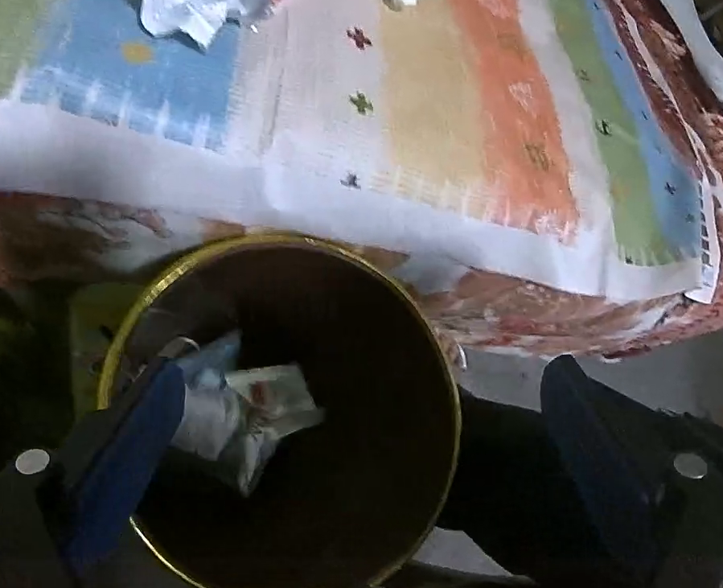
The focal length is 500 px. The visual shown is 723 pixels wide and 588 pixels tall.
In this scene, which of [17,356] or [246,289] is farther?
[17,356]

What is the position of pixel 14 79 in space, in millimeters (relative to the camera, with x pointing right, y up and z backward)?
(-182, 105, -192)

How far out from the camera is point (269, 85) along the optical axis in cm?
27.2

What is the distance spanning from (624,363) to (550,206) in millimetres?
1230

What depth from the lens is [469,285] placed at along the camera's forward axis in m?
0.411

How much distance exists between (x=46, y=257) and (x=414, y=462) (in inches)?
12.62

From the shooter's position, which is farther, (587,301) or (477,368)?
(477,368)

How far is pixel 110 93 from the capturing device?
22.0 cm

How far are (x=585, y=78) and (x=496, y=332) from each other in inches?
13.43

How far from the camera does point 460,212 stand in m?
0.348

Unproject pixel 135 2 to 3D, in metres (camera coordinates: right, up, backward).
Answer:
(-0.140, 0.173, -0.240)

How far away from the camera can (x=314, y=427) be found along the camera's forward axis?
0.496 metres

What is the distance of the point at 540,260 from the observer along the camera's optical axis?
1.318 feet

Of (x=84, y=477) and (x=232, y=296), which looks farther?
(x=232, y=296)

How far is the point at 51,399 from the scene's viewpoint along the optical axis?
45.0 cm

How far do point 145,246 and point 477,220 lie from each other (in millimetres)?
235

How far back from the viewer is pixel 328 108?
0.954 feet
